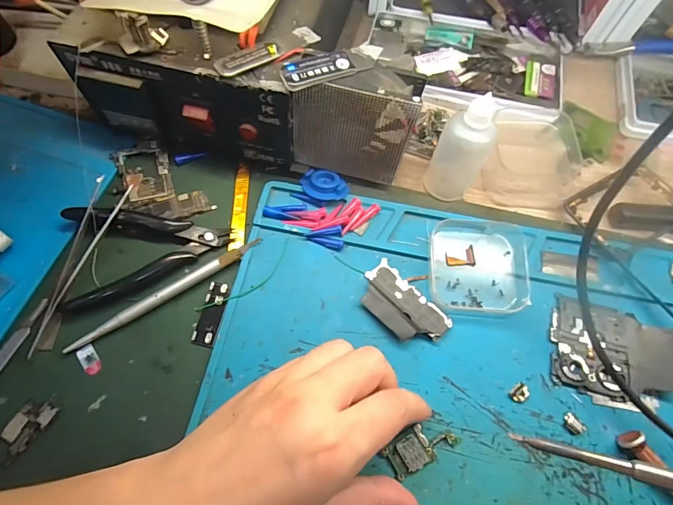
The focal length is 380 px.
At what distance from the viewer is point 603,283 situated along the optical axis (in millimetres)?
279

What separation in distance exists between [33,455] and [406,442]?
0.721 ft

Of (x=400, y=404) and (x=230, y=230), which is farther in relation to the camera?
(x=230, y=230)

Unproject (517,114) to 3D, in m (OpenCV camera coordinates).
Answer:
(0.154, -0.119, 0.342)

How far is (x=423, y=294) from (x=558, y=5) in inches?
12.85

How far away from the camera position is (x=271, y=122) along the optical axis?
0.837 ft

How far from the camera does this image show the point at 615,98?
0.358 meters

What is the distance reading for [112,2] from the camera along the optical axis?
217 millimetres

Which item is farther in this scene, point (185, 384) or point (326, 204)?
point (326, 204)

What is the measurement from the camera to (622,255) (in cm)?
28.5

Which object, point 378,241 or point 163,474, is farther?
point 378,241

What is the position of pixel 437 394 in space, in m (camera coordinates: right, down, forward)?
(0.062, 0.088, 0.244)

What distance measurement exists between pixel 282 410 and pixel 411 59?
1.072 ft

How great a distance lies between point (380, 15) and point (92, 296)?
1.180ft

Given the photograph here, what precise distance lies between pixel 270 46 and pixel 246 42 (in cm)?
1.6

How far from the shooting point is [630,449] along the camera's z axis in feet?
0.759

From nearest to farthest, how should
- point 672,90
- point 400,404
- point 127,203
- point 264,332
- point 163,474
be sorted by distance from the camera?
1. point 163,474
2. point 400,404
3. point 264,332
4. point 127,203
5. point 672,90

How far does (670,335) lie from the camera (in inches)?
10.14

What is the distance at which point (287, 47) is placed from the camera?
0.241m

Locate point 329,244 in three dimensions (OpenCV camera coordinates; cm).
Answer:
(-0.6, -0.6, 27.8)

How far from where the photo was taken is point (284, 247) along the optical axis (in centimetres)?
27.8

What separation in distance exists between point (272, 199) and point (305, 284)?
0.074 metres

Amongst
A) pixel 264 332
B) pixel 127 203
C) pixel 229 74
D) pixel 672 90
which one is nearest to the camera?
pixel 229 74
